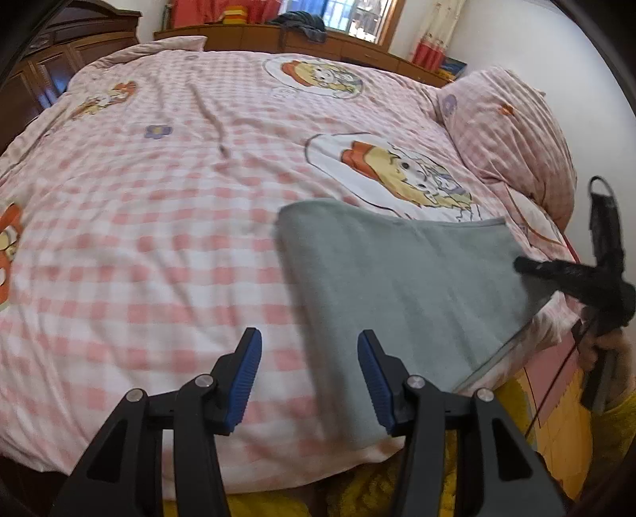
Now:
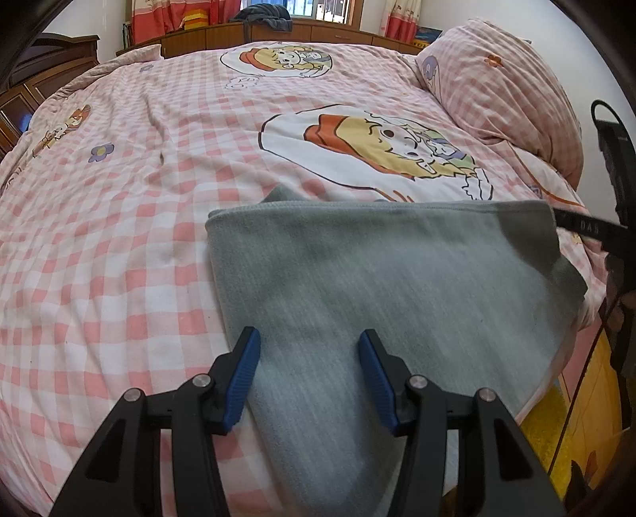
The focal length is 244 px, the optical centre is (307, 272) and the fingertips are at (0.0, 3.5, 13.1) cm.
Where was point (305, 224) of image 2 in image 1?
[353, 221]
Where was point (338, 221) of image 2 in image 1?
[377, 222]
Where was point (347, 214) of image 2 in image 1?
[383, 217]
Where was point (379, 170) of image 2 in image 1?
[396, 195]
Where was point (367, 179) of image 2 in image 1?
[387, 201]
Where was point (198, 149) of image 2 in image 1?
[255, 151]
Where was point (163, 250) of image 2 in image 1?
[243, 225]
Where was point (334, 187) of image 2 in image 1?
[365, 204]
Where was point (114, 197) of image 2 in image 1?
[186, 174]
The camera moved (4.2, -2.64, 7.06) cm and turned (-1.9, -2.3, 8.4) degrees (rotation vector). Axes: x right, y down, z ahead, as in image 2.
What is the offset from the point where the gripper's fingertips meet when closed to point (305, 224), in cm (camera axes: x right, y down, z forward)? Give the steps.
Match in image 1: (353, 221)
Lens distortion: small
With the camera's turn undone = (353, 221) rotated by (1.9, 2.3, -8.4) degrees = (355, 205)
Disparity in x = 355 - 305 = 50 px
Pixels from centre = 355 - 307 = 48 px
Depth = (focal length * move right - pixels from centre * move ahead) / disparity = (244 * 4.2 - 48 * 7.06) / 50 = (1024.8 - 338.88) / 50 = 685.92 / 50 = 13.7 cm
Right of the camera = (x - centre x) * depth / focal length = (305 - 307) * 13.7 / 244 = -0.1 cm
Down from the camera = (y - centre y) * depth / focal length = (224 - 272) * 13.7 / 244 = -2.7 cm
From the fingertips = (right, down, depth) - fingertips = (-0.1, -2.7, 13.7) - (0.0, 3.5, 13.1) = (-0.1, -6.2, 0.6) cm
If I closed now, would that point be between the fingertips? no
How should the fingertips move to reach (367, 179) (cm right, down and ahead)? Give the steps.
Match in image 1: (387, 201)
Lens distortion: too large to triangulate
Estimated depth ≈ 21.1 cm
Right of the camera ≈ 5.5 cm
Down from the camera ≈ -8.7 cm
From the fingertips = (right, down, depth) - fingertips = (5.5, -8.7, 21.1) - (0.0, 3.5, 13.1) = (5.5, -12.2, 8.0) cm
If I closed now, would that point be between the fingertips? no
